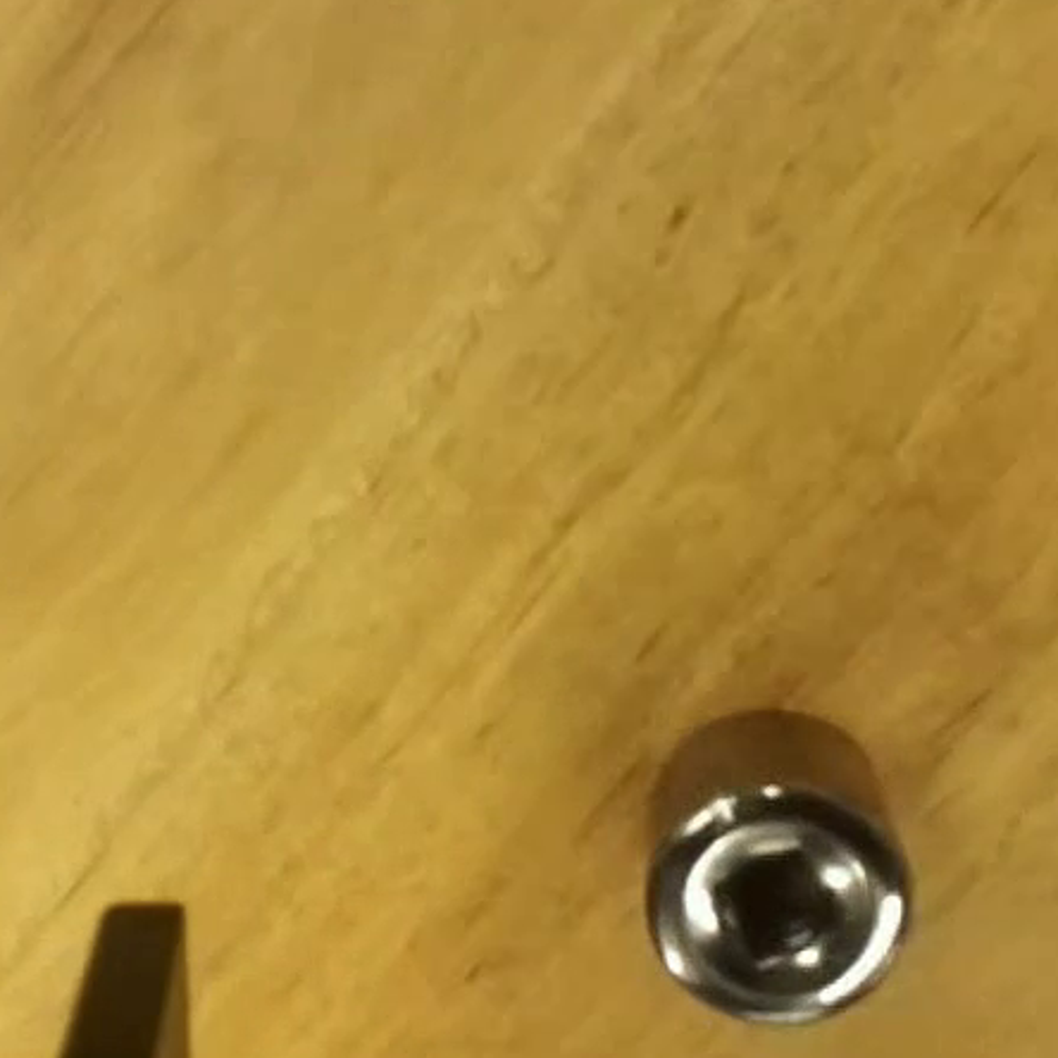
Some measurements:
check: width of the coppery-gold metal cylinder < 0.015 metres? Answer yes or no. -> No.
